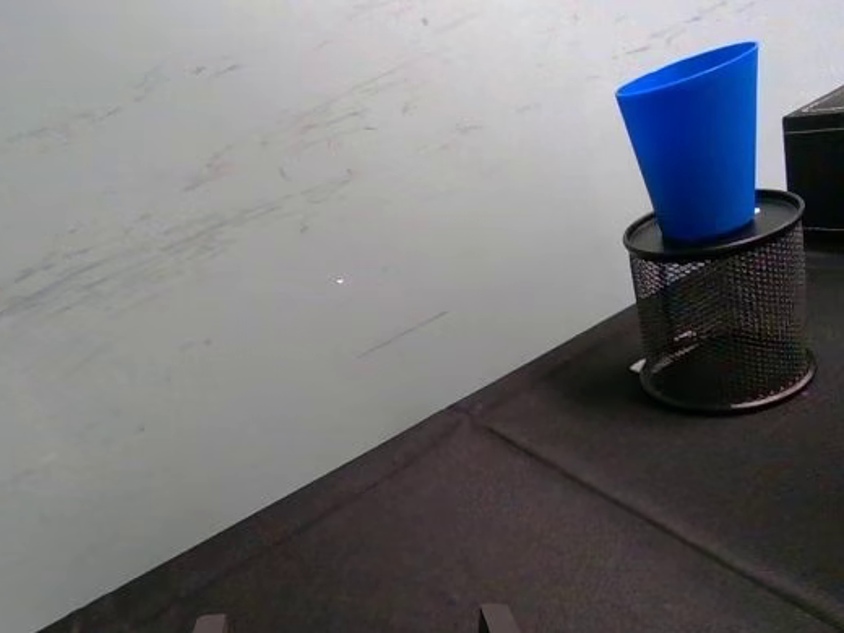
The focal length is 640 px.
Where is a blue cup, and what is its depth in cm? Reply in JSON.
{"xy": [688, 112], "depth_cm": 29.9}
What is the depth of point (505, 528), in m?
0.34
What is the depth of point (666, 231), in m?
0.35
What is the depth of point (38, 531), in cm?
68.5
